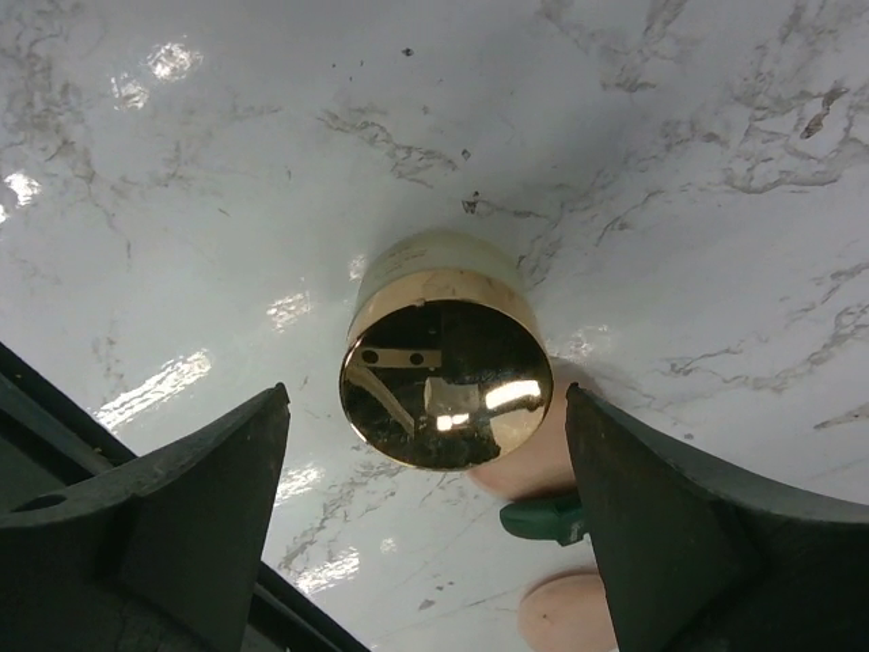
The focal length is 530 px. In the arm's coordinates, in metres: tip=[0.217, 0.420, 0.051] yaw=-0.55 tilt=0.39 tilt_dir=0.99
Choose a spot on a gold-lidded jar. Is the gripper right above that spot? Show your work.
Gold-lidded jar: at (444, 370)
Spot straight below the gripper: (425, 401)
Offset right in the picture ≈ 0.005 m
Offset up in the picture ≈ 0.017 m
Picture right, in the arm's axes = (cos(yaw), sin(yaw)) = (cos(-0.55), sin(-0.55)) = (0.853, -0.523)
Picture up, in the arm's axes = (-sin(yaw), cos(yaw)) = (0.523, 0.853)
Move = offset right · picture right + offset up · picture up = 0.005 · (0.853, -0.523) + 0.017 · (0.523, 0.853) = (0.013, 0.012) m
Goal = tip + move = (0.217, 0.420) + (0.013, 0.012) = (0.230, 0.432) m
Distance to move = √(0.013² + 0.012²) = 0.018 m
Lined up (within 0.02 m)? 0.018 < 0.02, so yes
